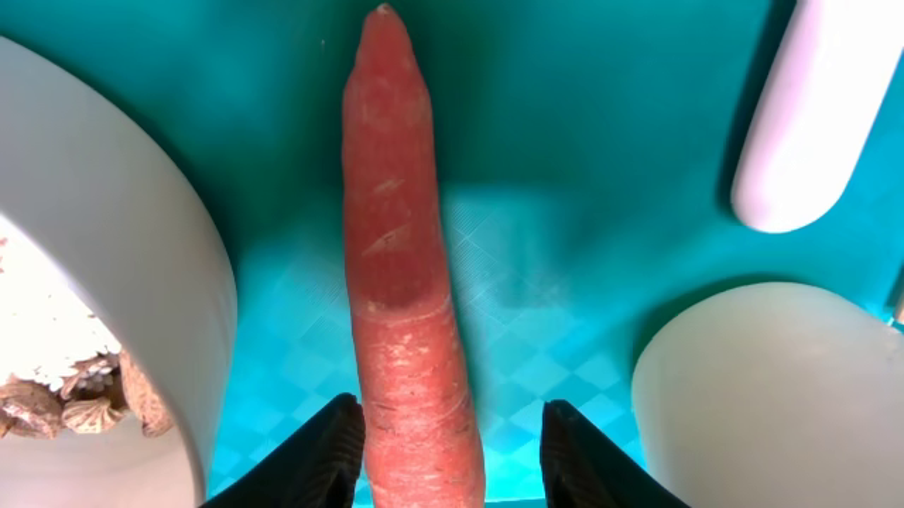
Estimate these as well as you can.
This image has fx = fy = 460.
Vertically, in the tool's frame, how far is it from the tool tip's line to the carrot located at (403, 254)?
3.6 centimeters up
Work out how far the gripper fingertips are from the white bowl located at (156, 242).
approximately 6.3 centimeters
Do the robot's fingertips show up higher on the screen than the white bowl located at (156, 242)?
no
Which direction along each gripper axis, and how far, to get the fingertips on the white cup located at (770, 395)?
6.4 centimeters right, 0.8 centimeters up, 0.2 centimeters back
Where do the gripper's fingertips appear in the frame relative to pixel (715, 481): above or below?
above
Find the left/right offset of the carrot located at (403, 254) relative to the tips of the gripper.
0.8 centimeters left
